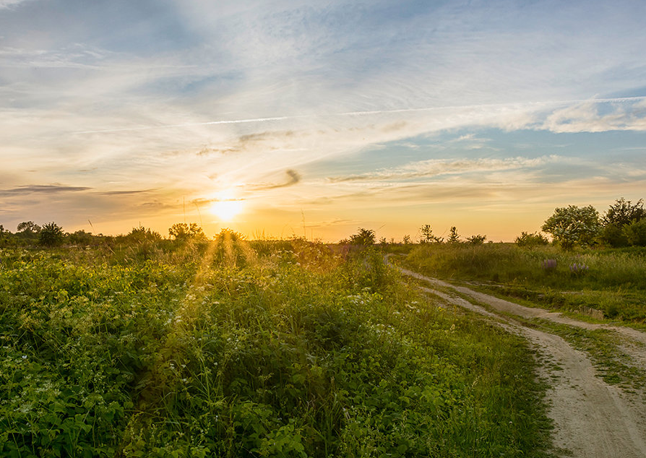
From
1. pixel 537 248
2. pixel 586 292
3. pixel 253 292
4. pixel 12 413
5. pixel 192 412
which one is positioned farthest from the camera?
pixel 537 248

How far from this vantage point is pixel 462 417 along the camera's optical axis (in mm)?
4583

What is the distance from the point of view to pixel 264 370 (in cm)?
475

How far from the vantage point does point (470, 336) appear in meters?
8.43

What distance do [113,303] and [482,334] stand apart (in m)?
6.47

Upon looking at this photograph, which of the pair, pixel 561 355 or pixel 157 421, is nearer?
pixel 157 421

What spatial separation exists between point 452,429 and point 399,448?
26.9 inches

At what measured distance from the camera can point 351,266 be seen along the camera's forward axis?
35.8 feet

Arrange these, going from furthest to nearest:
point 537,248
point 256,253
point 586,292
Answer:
point 537,248, point 586,292, point 256,253

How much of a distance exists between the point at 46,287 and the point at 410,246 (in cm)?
3041

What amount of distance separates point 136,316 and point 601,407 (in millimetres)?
5345

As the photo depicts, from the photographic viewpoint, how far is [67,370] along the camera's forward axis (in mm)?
4481

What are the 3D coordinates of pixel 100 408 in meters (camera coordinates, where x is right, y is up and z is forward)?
(-1.77, -1.43, 3.78)

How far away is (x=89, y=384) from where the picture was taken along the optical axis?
4.25m

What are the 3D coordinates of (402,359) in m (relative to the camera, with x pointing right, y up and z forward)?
(0.98, -1.60, 5.66)

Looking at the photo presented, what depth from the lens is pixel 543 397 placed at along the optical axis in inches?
224

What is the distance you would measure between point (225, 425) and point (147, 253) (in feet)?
26.9

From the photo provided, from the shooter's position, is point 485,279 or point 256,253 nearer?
point 256,253

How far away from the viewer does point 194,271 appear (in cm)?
823

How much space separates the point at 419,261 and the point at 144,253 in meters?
17.7

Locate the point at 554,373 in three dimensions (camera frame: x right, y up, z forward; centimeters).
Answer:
(341, -212, 674)

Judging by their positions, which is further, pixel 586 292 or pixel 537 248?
pixel 537 248

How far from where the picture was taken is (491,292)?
53.6 feet
